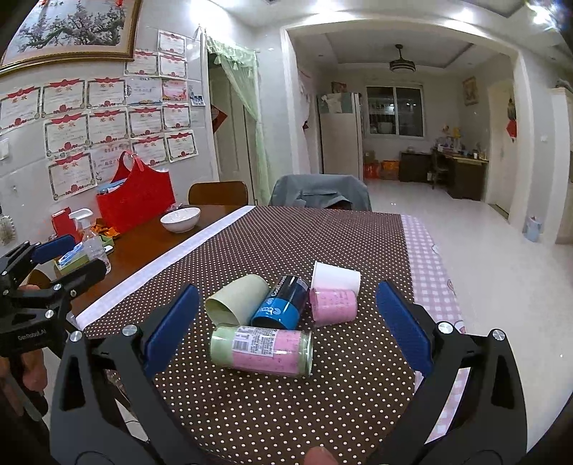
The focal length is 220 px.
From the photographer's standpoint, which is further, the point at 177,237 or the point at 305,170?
the point at 305,170

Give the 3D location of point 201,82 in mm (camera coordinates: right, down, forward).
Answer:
(-686, -1119, 1421)

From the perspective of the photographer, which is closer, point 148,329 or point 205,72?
point 148,329

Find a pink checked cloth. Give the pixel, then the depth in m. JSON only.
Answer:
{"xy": [429, 264], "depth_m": 0.439}

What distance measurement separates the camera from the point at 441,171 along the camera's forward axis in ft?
10.576

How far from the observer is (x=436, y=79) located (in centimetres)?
318.8

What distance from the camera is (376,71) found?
12.143ft

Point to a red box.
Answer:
[64,224]

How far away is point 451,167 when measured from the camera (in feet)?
9.754

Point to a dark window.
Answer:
(394, 111)

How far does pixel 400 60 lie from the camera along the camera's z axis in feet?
8.218

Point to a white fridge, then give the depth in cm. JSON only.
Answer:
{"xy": [340, 132], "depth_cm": 352.6}

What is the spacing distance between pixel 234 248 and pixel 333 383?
47.0cm

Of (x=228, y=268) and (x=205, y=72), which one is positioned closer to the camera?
(x=228, y=268)

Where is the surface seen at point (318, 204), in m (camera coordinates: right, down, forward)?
(0.151, -0.082, 1.074)

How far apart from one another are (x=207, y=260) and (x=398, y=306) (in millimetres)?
553

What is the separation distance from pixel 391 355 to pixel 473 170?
3.894 m

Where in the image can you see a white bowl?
(180, 219)

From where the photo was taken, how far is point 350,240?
59.9 cm

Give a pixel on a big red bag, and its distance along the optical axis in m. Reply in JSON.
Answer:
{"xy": [138, 200], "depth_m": 0.884}

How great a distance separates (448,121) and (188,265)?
527.9 cm

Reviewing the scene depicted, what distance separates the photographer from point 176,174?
135.6 centimetres

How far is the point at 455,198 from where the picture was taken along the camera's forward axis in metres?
2.905
